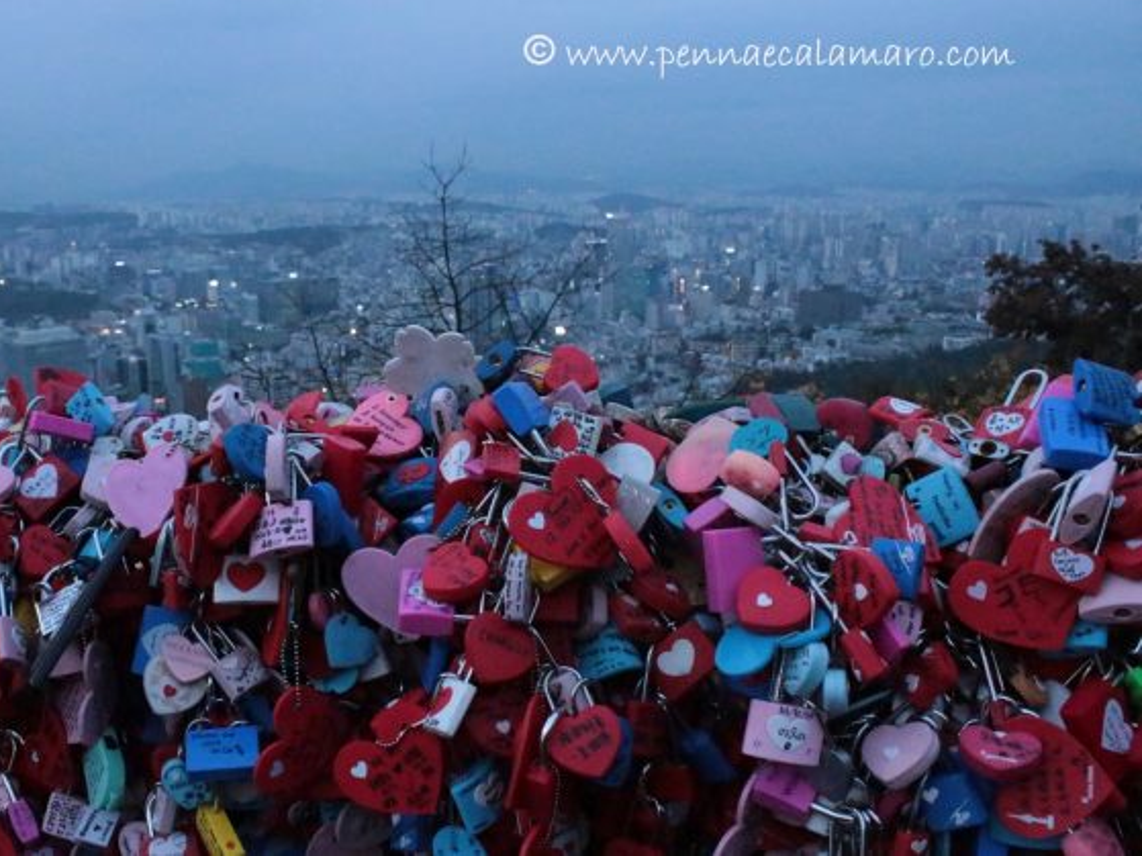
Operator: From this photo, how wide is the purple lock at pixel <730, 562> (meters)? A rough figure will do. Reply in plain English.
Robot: Somewhere near 0.04m.
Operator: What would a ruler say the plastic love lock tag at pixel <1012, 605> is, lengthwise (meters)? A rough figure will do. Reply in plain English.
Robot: 0.08m.
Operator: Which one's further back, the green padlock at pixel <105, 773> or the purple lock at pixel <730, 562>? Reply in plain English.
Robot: The farther one is the green padlock.
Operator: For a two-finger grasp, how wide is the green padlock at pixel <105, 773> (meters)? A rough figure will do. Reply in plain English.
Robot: Probably around 0.03m.
